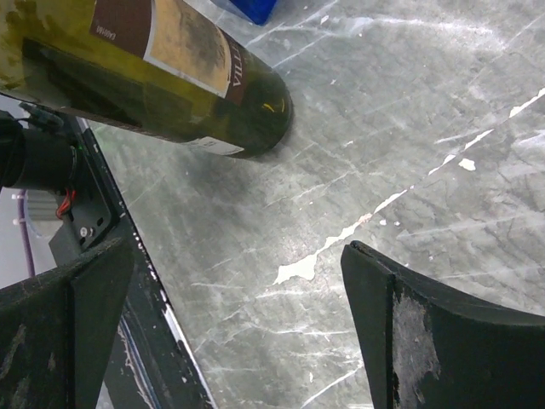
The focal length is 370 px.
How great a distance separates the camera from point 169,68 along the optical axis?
0.550ft

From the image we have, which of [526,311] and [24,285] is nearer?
[24,285]

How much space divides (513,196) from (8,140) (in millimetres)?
384

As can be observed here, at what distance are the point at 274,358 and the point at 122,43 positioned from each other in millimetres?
234

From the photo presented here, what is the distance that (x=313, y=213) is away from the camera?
270 millimetres

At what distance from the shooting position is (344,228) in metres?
0.259

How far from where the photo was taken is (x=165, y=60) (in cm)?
16.4

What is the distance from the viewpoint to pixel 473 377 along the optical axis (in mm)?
65

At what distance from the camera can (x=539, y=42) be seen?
0.697ft

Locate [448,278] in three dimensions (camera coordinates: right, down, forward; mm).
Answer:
(105, 44, 228)

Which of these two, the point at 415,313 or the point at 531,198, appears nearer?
the point at 415,313

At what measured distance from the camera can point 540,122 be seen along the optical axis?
8.30 inches

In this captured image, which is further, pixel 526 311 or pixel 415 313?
pixel 526 311

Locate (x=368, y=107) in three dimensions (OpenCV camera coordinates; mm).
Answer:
(65, -66, 255)

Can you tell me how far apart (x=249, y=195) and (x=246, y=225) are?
0.024 metres

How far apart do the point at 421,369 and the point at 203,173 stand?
261 millimetres

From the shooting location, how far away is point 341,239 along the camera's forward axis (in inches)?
10.23

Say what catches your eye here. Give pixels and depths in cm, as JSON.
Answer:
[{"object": "labelled bottle", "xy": [164, 60], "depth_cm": 16.4}]
